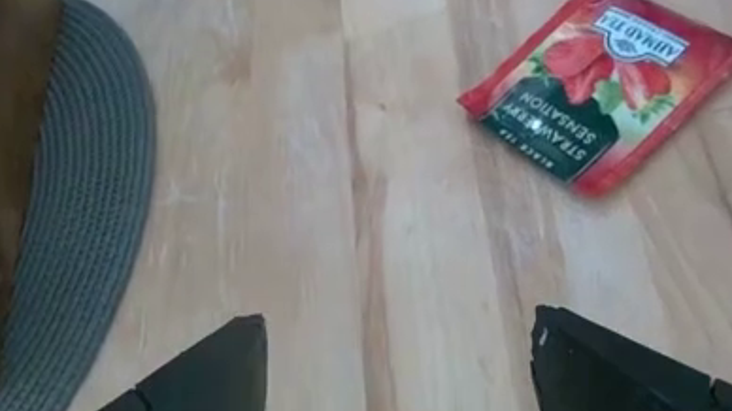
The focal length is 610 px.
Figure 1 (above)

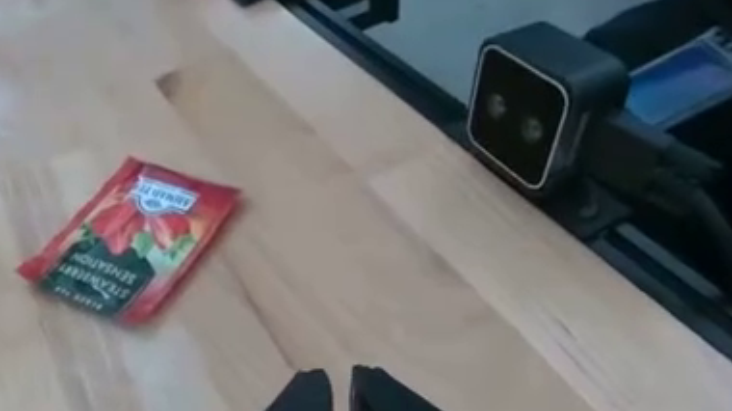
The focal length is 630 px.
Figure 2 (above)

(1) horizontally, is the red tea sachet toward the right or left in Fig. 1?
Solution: right
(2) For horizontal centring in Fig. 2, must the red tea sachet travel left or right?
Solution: right
